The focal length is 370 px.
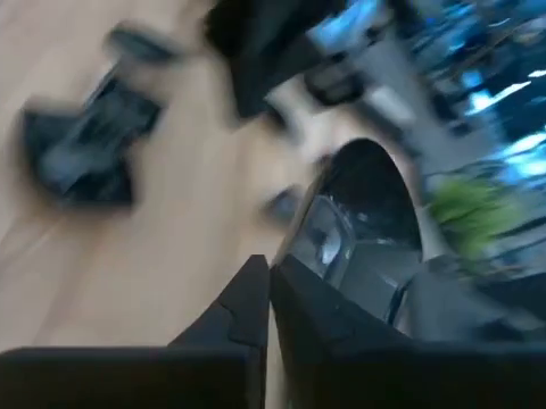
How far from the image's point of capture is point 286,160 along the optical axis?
486mm

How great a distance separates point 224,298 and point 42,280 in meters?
0.218

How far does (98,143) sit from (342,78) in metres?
0.196

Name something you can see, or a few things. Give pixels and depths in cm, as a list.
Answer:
- plate (365,216): 15.3 cm

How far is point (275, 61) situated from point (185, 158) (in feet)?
0.568

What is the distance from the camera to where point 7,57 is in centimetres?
28.2

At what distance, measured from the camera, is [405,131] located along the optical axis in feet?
2.555

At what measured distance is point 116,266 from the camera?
272 mm

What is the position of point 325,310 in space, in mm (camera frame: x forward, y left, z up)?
(71, -10, -20)

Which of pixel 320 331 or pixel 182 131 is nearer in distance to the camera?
pixel 320 331

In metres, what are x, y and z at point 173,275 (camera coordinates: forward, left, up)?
(0.302, 0.084, -0.060)

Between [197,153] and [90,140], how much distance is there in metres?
0.125

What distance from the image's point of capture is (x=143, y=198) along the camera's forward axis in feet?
1.033

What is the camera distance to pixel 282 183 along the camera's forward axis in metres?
0.460

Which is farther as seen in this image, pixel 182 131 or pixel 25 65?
pixel 182 131

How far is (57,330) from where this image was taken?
22.6 centimetres

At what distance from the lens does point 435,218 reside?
1.683ft

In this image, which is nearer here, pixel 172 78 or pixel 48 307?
pixel 48 307
